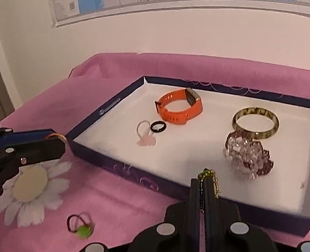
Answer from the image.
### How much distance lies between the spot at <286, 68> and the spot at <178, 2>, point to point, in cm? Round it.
24 cm.

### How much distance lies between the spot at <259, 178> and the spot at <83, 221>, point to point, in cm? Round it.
19 cm.

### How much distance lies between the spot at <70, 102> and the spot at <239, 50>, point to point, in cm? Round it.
35 cm.

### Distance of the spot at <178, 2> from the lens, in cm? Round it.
39 cm.

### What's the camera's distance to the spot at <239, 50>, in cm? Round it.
37 cm.

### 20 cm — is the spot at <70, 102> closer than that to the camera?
Nope.

